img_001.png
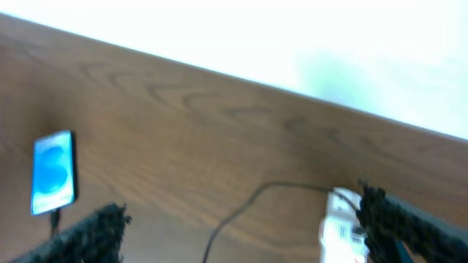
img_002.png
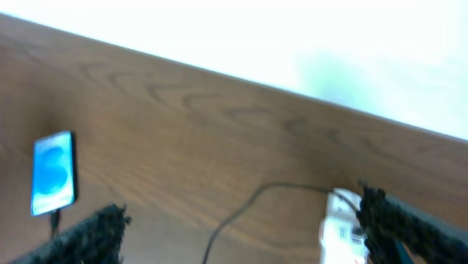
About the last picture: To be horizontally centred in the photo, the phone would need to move right.
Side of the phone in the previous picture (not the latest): left.
